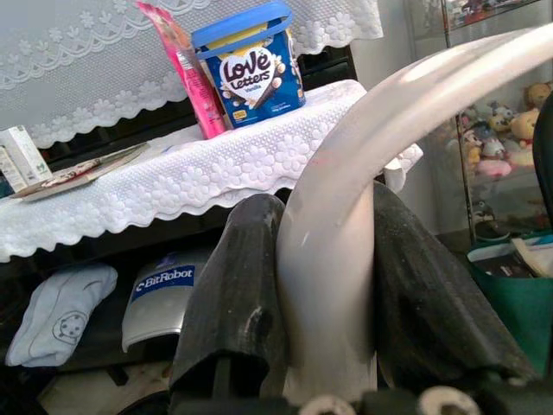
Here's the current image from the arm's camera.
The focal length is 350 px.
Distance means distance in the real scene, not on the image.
* **d(point (530, 261), point (47, 287)):** 118.6 centimeters
* **which nearer point (530, 261) vs point (49, 352):** Point (49, 352)
* **point (459, 29) vs point (515, 92) closest:** Point (459, 29)
* **point (61, 130) distance from viewpoint:** 94.6 centimeters
* **shallower of point (47, 287) and point (215, 82):** Point (215, 82)
* **point-to-point distance point (215, 82)–point (49, 352):** 65.8 centimeters
